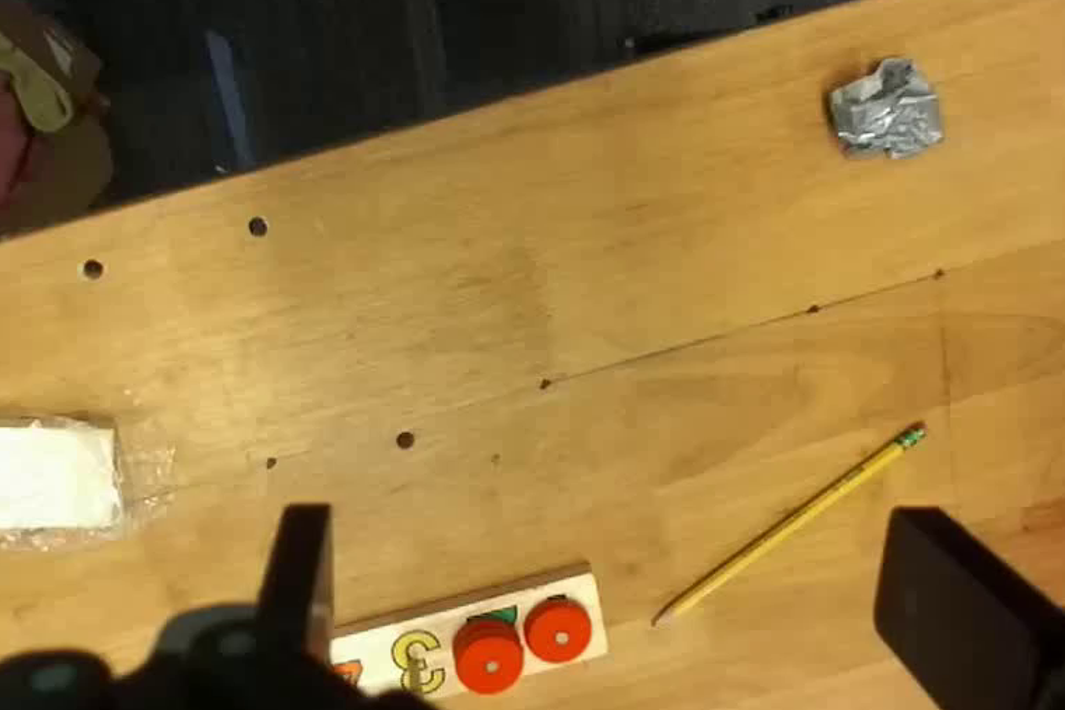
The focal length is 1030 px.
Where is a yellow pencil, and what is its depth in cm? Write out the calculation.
Position in the image: (913, 434)
Edge pixels: (652, 624), (924, 427)
Size in the image = sqrt((924 - 652)**2 + (624 - 427)**2) = 336 px
True size ~ 18.2 cm
Depth = focal length * true size / size in the image = 1030 * 18.2 / 336 = 55.8 cm
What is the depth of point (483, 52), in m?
1.404
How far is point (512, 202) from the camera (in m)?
0.495
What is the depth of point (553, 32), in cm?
140.6
